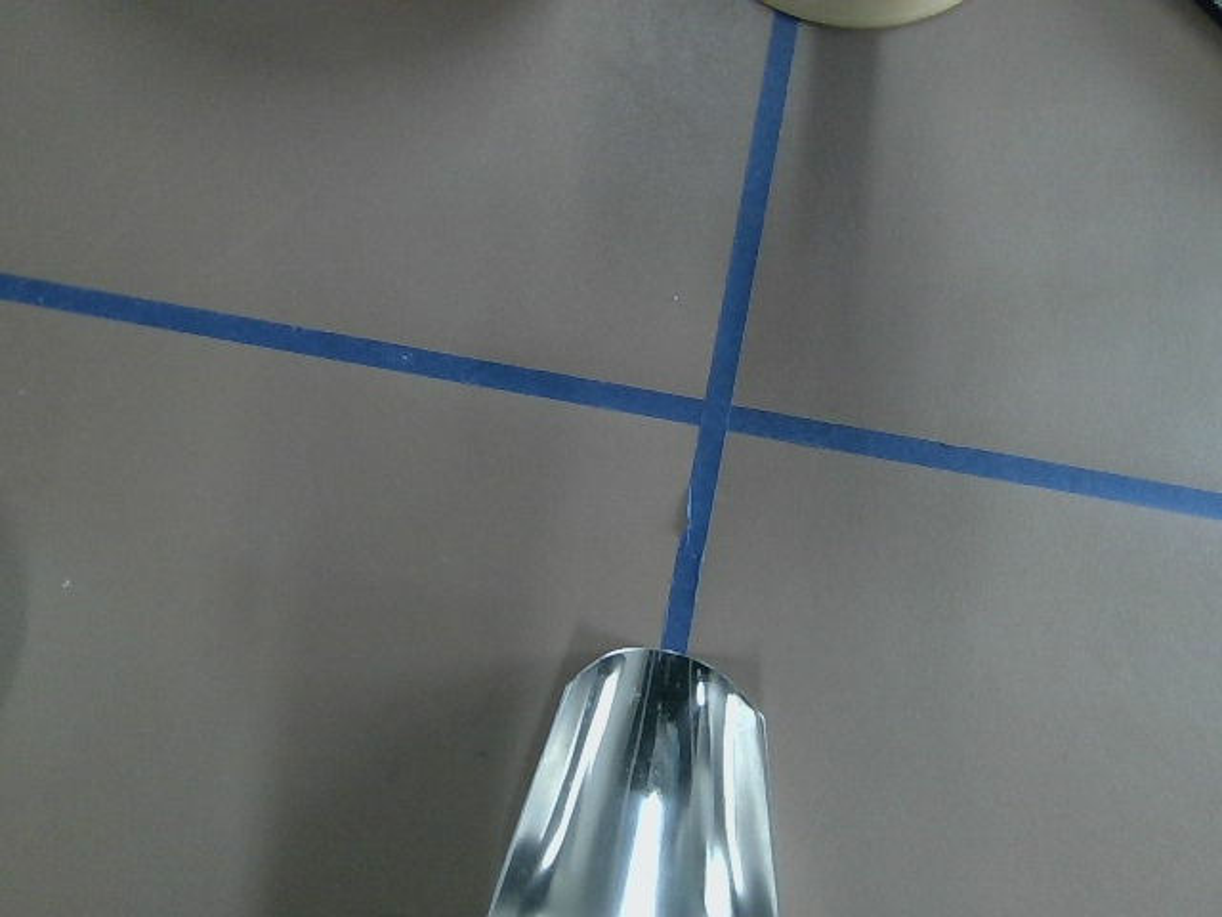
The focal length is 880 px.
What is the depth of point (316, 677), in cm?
32.4
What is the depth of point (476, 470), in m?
0.328
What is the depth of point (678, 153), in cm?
33.6
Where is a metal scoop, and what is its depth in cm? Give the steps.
Location: (642, 822)
Endpoints: (531, 783), (768, 783)
Size in the image = 768 − 531 = 237 px
Actual size ≈ 8.2 cm
Depth = focal length × actual size / size in the image = 880 × 8.2 / 237 = 30.4 cm
